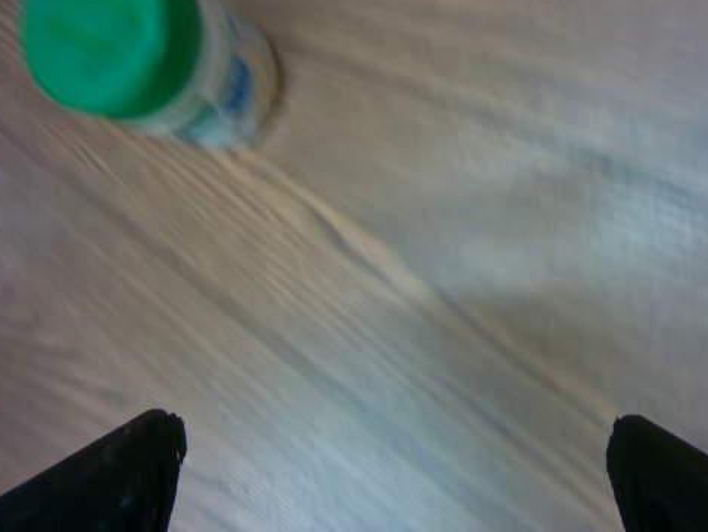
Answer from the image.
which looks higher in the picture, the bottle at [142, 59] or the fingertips the bottle at [142, 59]
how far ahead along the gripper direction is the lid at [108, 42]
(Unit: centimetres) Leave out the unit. 11.8
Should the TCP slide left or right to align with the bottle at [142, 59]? left
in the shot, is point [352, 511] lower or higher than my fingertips lower
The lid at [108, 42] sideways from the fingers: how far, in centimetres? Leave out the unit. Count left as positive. 10.8
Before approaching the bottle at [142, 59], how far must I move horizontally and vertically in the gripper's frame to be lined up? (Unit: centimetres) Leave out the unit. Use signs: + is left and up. [9.4, 6.5]
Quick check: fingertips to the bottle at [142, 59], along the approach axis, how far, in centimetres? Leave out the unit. 11.3
